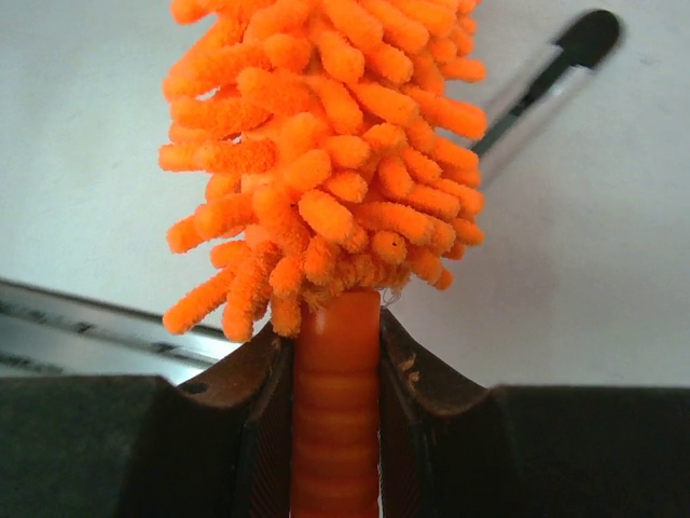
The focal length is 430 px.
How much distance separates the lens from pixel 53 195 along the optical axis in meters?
0.282

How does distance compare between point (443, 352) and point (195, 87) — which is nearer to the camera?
point (195, 87)

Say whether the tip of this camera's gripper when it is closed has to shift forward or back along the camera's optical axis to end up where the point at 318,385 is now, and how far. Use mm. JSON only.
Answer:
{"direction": "back", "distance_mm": 42}

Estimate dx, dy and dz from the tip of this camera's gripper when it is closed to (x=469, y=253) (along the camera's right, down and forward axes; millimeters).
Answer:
(69, -23, 81)

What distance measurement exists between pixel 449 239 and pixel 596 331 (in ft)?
0.485

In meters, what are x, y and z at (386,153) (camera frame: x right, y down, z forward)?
(0.011, -0.027, 0.106)

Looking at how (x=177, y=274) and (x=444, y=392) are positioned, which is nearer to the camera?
(x=444, y=392)

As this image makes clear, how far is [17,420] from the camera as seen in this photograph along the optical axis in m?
0.033

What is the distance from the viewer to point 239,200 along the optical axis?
0.104 m

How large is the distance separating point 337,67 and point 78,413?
0.295 ft

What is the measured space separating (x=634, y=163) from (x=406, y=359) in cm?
20.2

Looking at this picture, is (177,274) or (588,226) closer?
(588,226)

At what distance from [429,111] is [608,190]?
0.156m

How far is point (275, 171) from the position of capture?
0.104 metres

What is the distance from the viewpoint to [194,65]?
0.324 feet

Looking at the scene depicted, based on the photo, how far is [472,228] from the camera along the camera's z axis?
0.125 meters

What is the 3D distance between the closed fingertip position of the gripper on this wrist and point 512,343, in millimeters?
117

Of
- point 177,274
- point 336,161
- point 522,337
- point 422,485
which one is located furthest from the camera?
point 177,274

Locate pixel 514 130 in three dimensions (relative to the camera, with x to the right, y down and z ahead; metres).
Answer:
(0.091, -0.071, 0.225)

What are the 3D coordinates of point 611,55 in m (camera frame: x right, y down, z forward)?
(0.146, -0.113, 0.231)

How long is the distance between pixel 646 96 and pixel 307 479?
251 mm

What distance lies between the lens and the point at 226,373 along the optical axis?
84 mm

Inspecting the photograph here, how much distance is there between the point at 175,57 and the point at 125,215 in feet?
0.358

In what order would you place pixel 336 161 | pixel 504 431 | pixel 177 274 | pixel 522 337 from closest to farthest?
pixel 504 431
pixel 336 161
pixel 522 337
pixel 177 274

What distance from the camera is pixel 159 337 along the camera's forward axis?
0.256 m

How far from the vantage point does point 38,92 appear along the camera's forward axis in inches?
11.65

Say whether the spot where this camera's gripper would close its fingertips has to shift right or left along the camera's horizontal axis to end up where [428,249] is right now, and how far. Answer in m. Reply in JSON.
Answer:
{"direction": "right", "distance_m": 0.024}
